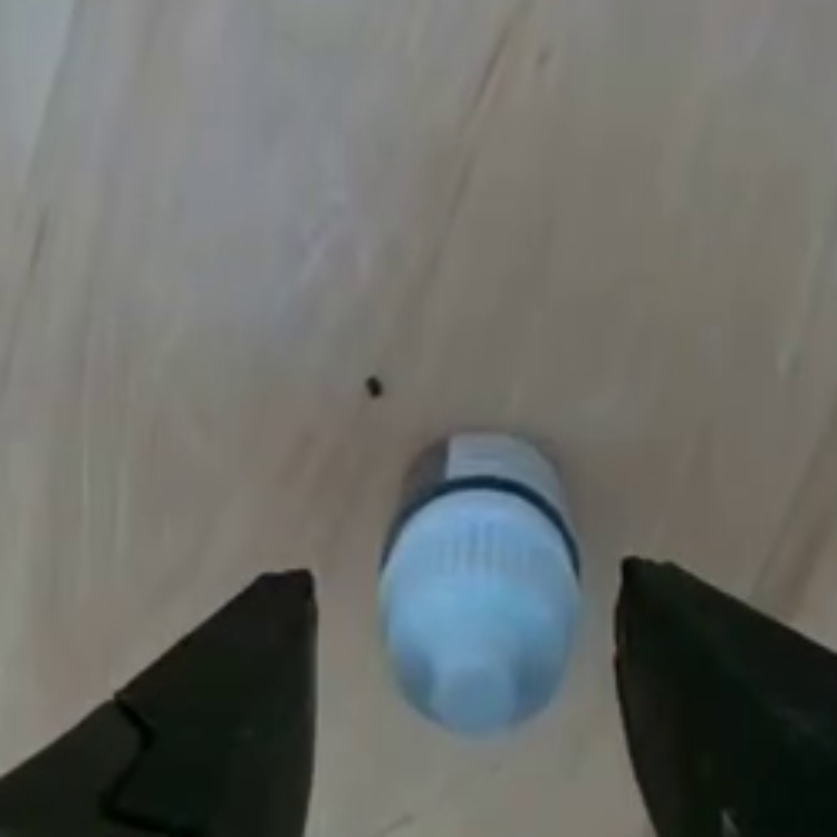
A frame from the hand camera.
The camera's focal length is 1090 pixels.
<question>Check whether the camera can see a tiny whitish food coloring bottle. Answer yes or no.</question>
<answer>yes</answer>
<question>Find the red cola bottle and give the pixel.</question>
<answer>not in frame</answer>
